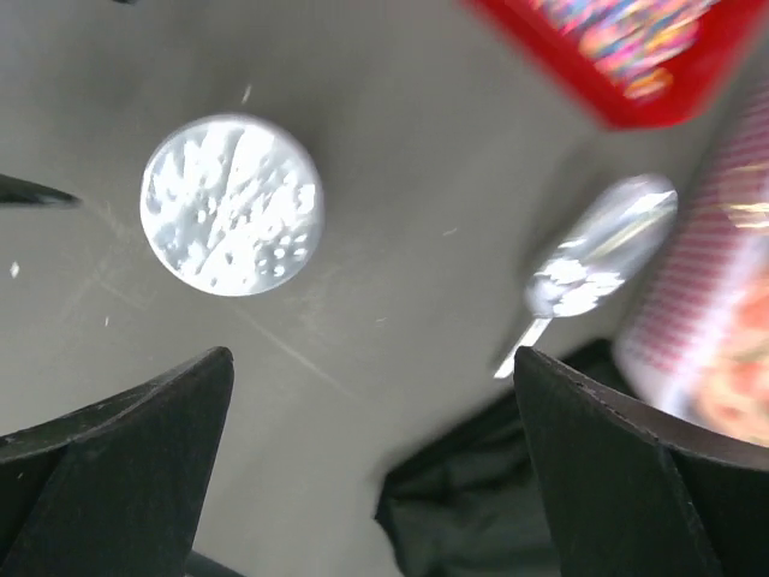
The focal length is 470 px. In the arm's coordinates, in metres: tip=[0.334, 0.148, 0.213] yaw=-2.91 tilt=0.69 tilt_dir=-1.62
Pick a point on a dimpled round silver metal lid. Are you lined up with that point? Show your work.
Dimpled round silver metal lid: at (231, 186)
Going straight down, the gripper lands at: (313, 260)
Gap right in the picture ≈ -0.047 m
Gap up in the picture ≈ 0.051 m
Picture right, in the arm's axes = (cos(yaw), sin(yaw)) = (cos(-2.91), sin(-2.91)) = (-0.973, -0.230)
Picture up, in the arm's axes = (-sin(yaw), cos(yaw)) = (0.230, -0.973)
Move = gap right × picture right + gap up × picture up = -0.047 × (-0.973, -0.230) + 0.051 × (0.230, -0.973) = (0.057, -0.039) m
Goal = tip + move = (0.334, 0.148) + (0.057, -0.039) = (0.391, 0.109) m
Distance to move = √(0.057² + (-0.039)²) = 0.069 m
Lined up (within 0.02 m)? 0.069 ≥ 0.02, so no
